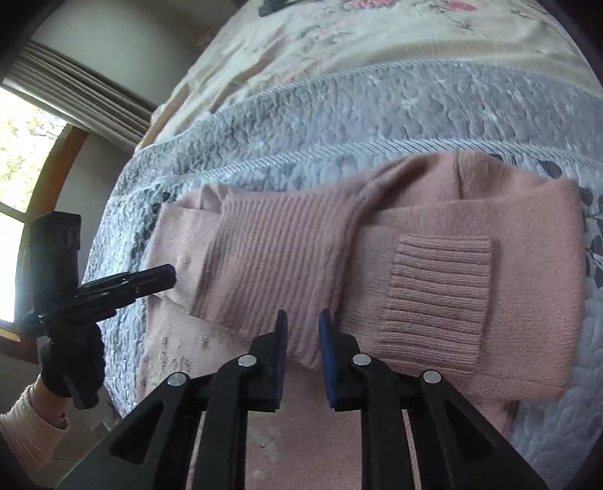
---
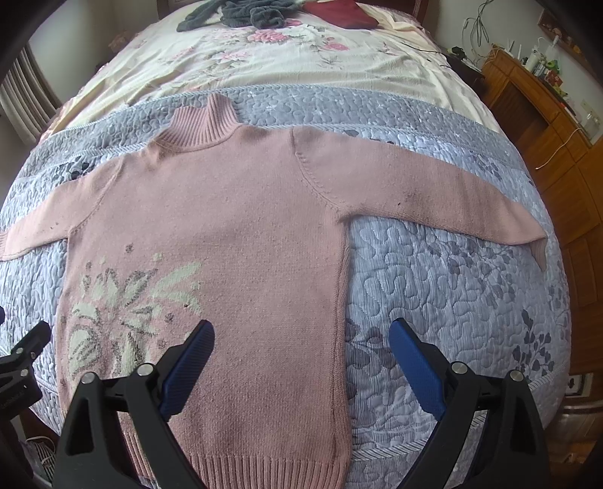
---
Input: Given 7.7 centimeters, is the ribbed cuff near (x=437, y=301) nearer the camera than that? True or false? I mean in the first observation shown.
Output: false
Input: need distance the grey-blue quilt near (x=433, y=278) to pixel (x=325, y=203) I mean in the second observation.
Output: approx. 17.0 centimeters
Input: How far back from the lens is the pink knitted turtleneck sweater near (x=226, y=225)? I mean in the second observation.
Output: approx. 28.0 centimeters
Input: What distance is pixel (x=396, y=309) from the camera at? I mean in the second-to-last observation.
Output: approx. 15.3 centimeters
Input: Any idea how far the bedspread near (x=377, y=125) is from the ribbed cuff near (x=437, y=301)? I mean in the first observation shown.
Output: approx. 19.9 centimeters
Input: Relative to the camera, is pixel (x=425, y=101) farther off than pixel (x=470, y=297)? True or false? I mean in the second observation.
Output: true
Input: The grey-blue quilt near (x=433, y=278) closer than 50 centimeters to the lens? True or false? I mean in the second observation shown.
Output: true
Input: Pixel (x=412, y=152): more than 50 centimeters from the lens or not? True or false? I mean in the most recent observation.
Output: false
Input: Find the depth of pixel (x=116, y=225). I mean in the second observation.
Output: approx. 27.3 centimeters
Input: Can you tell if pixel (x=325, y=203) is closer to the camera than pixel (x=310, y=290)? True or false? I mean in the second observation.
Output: false
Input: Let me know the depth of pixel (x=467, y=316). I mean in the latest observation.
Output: approx. 24.2 centimeters
